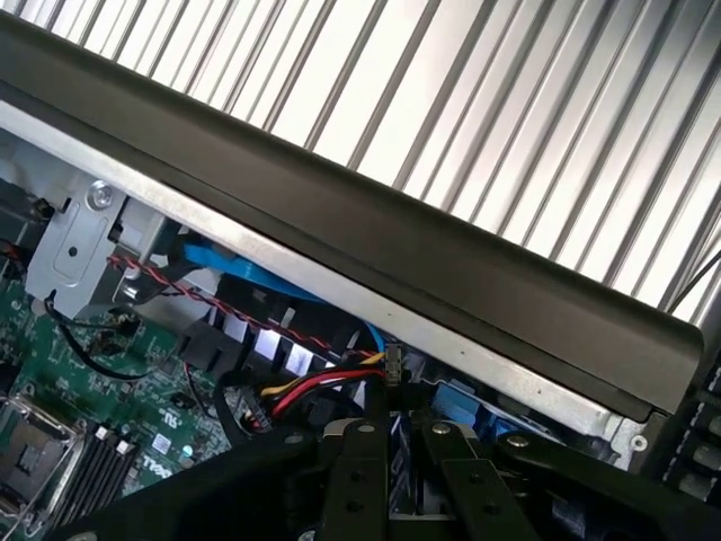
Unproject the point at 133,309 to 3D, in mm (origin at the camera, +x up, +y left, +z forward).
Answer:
(-28, 185, 360)

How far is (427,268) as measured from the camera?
0.156m

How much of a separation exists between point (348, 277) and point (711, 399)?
0.840 ft

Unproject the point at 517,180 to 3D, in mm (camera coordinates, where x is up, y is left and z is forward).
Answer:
(70, -117, 329)

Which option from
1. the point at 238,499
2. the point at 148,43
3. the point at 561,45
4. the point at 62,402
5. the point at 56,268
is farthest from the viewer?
the point at 148,43

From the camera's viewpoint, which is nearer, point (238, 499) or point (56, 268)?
point (238, 499)

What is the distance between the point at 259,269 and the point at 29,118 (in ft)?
0.419

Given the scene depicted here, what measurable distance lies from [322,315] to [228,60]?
26.7cm

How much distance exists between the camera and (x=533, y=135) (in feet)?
1.083

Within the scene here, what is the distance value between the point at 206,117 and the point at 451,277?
11.8cm

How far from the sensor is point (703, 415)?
0.267 metres

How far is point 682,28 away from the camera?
0.320 m

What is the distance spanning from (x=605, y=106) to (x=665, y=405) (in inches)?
10.30

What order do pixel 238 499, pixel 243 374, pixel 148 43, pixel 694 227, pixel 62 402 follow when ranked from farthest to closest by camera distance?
pixel 148 43, pixel 62 402, pixel 694 227, pixel 243 374, pixel 238 499

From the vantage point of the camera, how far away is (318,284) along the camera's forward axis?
165mm

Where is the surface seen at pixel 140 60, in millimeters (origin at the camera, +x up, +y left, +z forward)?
(191, 195, 389)

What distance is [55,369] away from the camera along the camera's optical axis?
360 mm

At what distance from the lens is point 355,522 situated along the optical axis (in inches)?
2.64

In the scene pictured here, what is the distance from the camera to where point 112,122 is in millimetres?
185

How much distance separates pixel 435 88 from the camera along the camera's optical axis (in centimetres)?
34.5

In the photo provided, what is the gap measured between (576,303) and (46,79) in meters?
0.236

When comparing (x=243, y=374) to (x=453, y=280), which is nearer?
(x=453, y=280)

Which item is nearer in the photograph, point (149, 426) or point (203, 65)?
point (149, 426)
